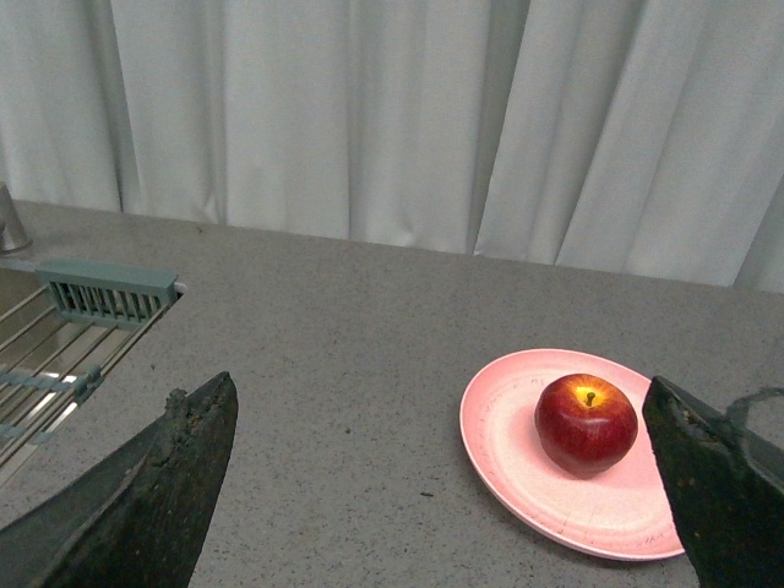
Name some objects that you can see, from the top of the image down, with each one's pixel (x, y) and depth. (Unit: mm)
white curtain: [624, 136]; 628 mm
metal dish rack: [83, 316]; 667 mm
pink plate: [511, 361]; 514 mm
red apple: [584, 423]; 385 mm

